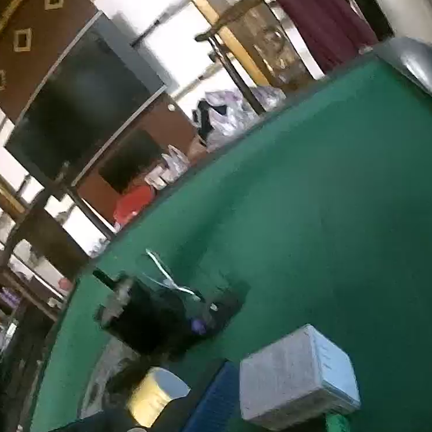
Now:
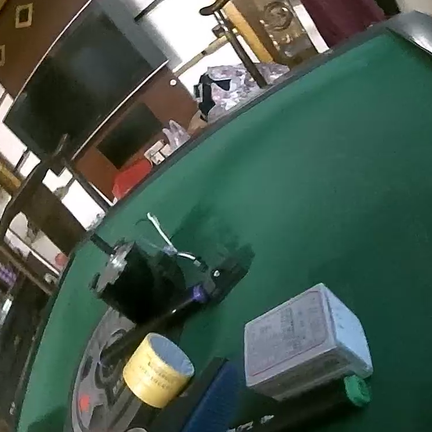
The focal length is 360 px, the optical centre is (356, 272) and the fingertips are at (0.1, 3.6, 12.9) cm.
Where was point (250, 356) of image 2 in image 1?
[245, 390]
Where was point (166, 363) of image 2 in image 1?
[169, 395]
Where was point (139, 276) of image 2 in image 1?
[141, 309]
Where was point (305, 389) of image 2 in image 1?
[296, 422]
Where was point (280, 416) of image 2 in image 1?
out of view
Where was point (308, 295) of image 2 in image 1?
[297, 336]
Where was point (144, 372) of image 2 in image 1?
[149, 405]
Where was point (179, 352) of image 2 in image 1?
[181, 383]
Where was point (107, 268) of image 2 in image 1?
[111, 302]
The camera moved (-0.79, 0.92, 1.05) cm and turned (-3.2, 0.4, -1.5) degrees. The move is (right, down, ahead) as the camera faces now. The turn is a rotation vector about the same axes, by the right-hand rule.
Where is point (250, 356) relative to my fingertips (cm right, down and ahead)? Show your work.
In image 1: (245, 390)
Lens distortion: too large to triangulate
Depth by eye ≈ 15.2 cm
Right of the camera ≈ -4.7 cm
Down from the camera ≈ 3.7 cm
From the fingertips = (right, down, depth) − fingertips = (-4.7, 3.7, 15.2) − (0.1, 3.6, 12.9) = (-4.8, 0.1, 2.3) cm
If I closed now, would that point be between the fingertips? no
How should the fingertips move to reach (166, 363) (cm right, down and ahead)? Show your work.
In image 1: (169, 395)
Lens distortion: too large to triangulate
Depth by eye ≈ 19.1 cm
Right of the camera ≈ -11.5 cm
Down from the camera ≈ 5.5 cm
From the fingertips = (right, down, depth) − fingertips = (-11.5, 5.5, 19.1) − (0.1, 3.6, 12.9) = (-11.6, 1.9, 6.2) cm
If I closed now, would that point be between the fingertips? no
